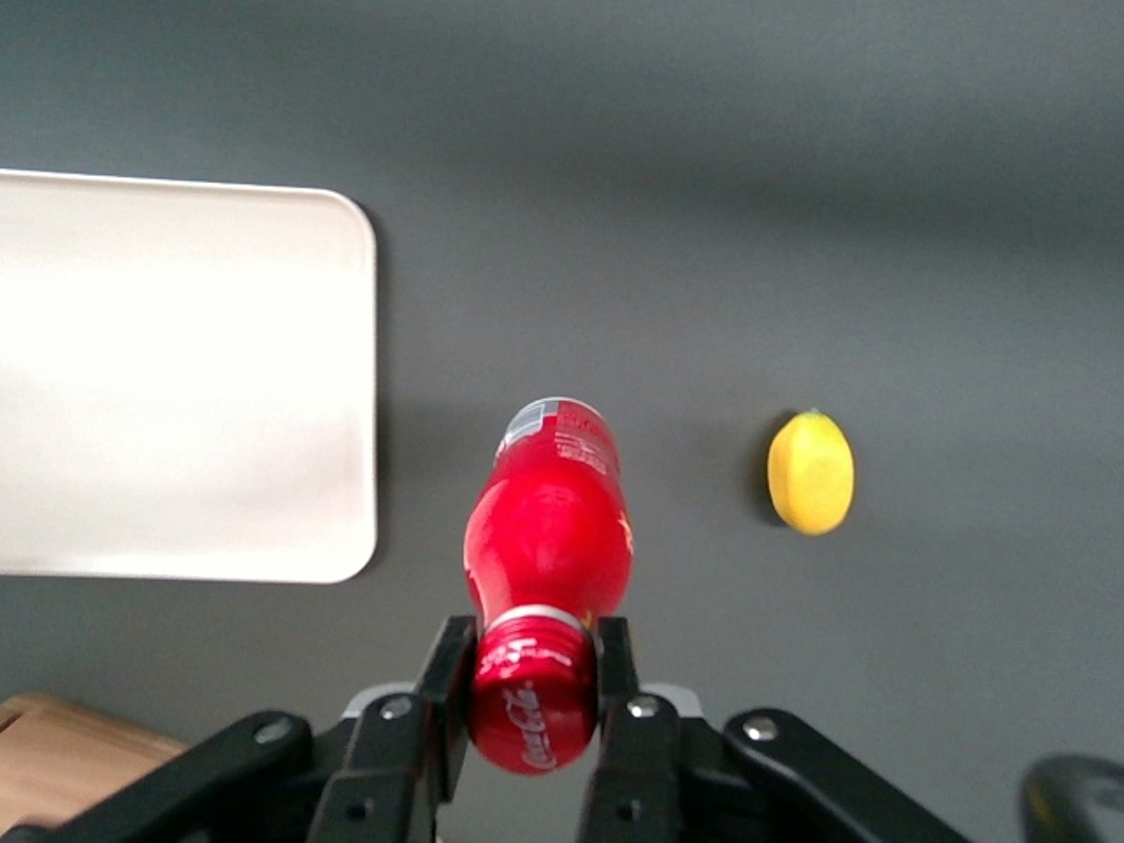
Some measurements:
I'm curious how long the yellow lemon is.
The overall length of the yellow lemon works out to 0.086 meters.
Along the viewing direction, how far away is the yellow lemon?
The distance from the camera to the yellow lemon is 0.454 meters.
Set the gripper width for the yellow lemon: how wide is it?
The width across the yellow lemon works out to 0.055 meters.
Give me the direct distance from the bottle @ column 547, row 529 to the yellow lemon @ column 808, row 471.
Straight-line distance, the bottle to the yellow lemon: 0.333 meters.
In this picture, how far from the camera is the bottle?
From the viewpoint of this photo, the bottle is 0.165 meters away.
